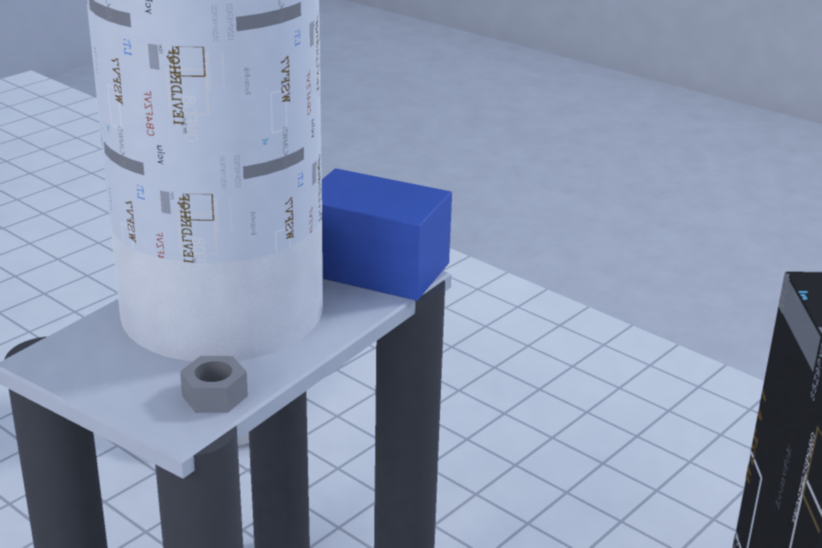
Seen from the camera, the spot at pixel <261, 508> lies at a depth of 592 millimeters.
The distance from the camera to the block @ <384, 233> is 475 millimeters.
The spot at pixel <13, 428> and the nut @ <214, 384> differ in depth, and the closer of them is the nut @ <214, 384>.
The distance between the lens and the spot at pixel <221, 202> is 413 millimeters.
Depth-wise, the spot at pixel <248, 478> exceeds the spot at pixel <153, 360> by 231 millimeters.
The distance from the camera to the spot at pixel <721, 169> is 2928 millimeters.
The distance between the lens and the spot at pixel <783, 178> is 2893 millimeters.
